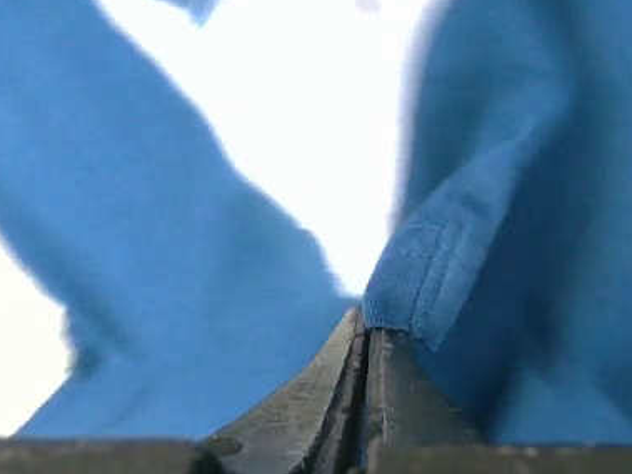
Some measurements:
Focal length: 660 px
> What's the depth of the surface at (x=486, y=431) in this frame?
The surface at (x=486, y=431) sits about 17.8cm away.
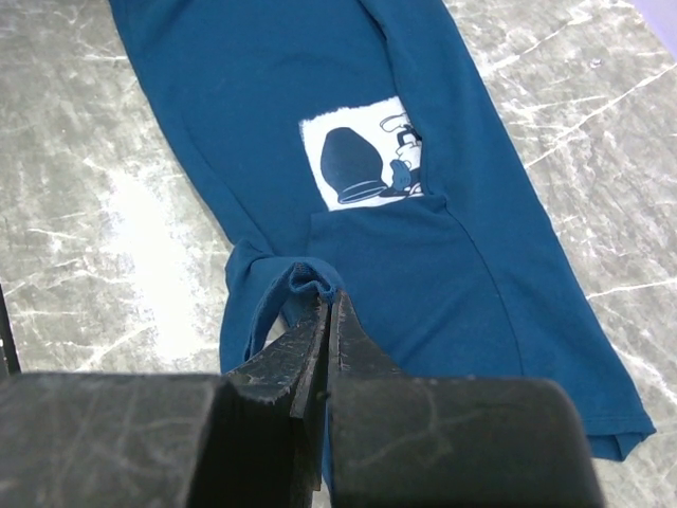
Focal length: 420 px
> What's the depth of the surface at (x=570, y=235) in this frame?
The surface at (x=570, y=235) sits about 38.8cm away.
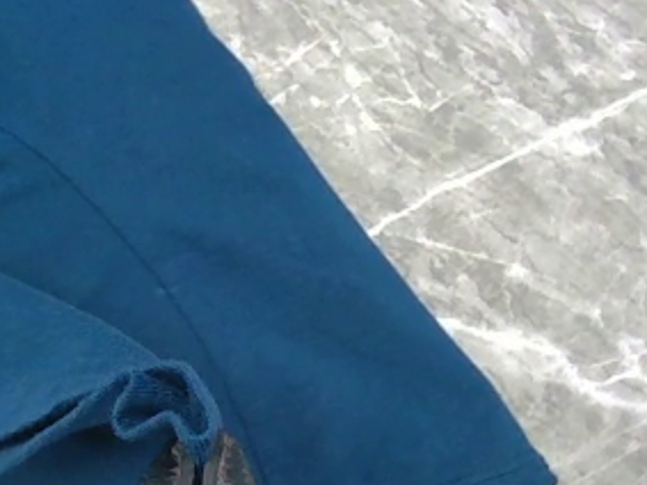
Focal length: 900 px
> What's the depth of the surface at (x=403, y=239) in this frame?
The surface at (x=403, y=239) sits about 35.5cm away.
